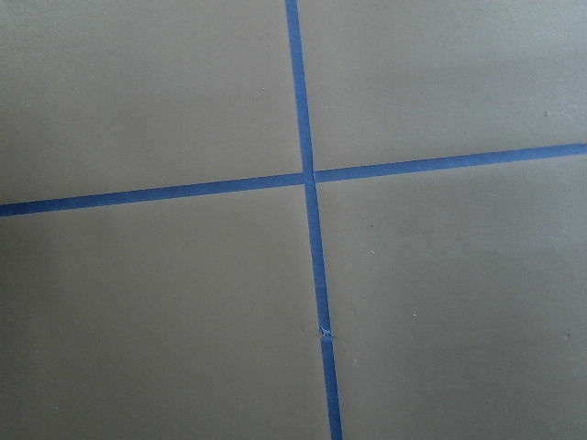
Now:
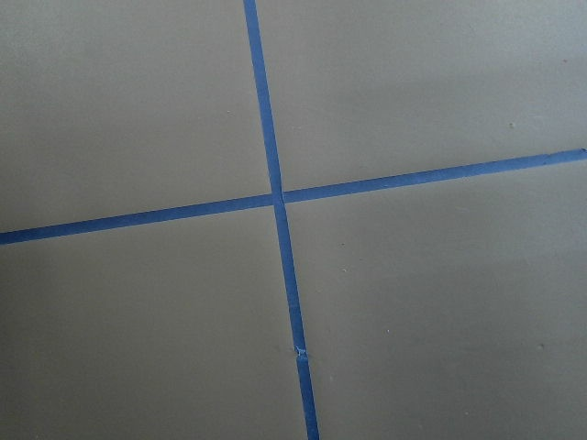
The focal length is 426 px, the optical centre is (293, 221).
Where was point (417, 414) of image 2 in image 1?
[440, 400]
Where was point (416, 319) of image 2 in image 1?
[443, 304]
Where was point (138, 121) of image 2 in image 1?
[172, 95]
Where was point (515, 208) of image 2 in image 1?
[547, 196]
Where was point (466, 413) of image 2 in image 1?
[489, 401]
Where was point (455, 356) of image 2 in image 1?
[480, 343]
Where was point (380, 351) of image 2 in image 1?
[405, 335]
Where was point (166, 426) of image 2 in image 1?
[187, 402]
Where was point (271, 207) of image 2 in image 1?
[302, 186]
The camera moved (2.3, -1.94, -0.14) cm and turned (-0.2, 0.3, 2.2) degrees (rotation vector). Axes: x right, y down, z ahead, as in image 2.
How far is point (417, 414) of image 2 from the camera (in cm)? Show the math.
In image 1: (440, 400)
Lens distortion: small
Without the rotation = (440, 400) rotated by (0.2, -0.3, -2.2) degrees = (444, 392)
Parallax in x = 444 - 417 = 27 px
Pixels from centre = 444 - 293 = 151 px
Depth = (focal length · move right - pixels from centre · move ahead) / parallax = (426 · 2.3 - 151 · (-0.14)) / 27 = (979.8 - (-21.14)) / 27 = 1000.94 / 27 = 37.1 cm
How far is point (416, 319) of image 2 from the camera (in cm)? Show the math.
In image 1: (443, 304)
Lens distortion: small
Without the rotation = (443, 304) rotated by (0.2, -0.3, -2.2) degrees = (443, 297)
Parallax in x = 443 - 416 = 27 px
Pixels from centre = 443 - 293 = 150 px
Depth = (focal length · move right - pixels from centre · move ahead) / parallax = (426 · 2.3 - 150 · (-0.14)) / 27 = (979.8 - (-21)) / 27 = 1000.8 / 27 = 37.1 cm
